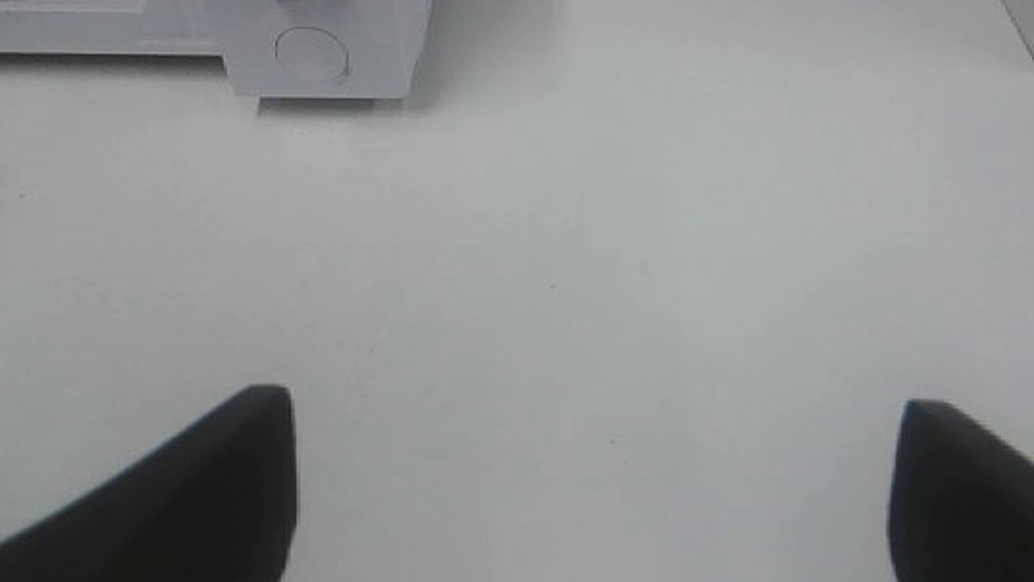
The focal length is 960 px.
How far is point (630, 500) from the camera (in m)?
0.377
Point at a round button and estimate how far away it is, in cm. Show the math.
Pixel: (310, 52)
Edges: (276, 54), (347, 54)
Size in pixels = 347 - 276 = 71 px
Physical size ~ 3.6 cm
Distance from the camera = focal length * physical size / size in pixels = 960 * 3.6 / 71 = 48.7 cm
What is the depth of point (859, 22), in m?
0.599
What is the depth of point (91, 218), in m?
0.473
